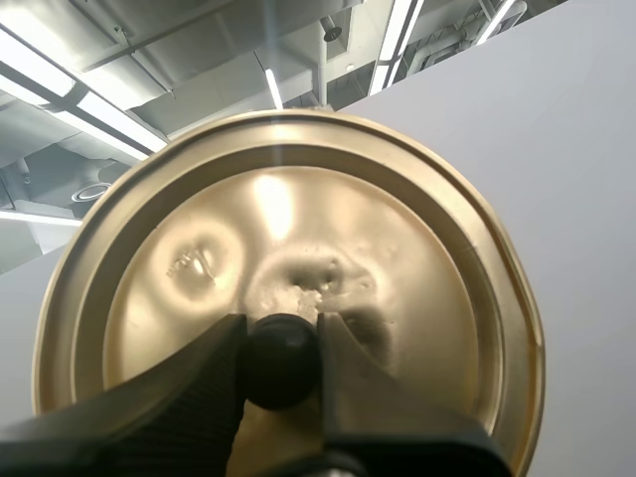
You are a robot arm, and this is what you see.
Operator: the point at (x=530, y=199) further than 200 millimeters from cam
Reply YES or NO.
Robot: YES
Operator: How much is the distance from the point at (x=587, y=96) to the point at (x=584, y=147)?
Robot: 39 millimeters
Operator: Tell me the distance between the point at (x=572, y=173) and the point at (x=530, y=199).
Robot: 37 millimeters
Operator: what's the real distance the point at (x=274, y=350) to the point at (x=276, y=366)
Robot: 4 millimeters
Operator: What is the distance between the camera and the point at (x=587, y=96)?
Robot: 280 millimeters
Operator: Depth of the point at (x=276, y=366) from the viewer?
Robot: 111 millimeters
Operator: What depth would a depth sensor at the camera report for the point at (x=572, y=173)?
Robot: 276 millimeters
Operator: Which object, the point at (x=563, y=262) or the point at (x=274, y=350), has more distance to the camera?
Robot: the point at (x=563, y=262)
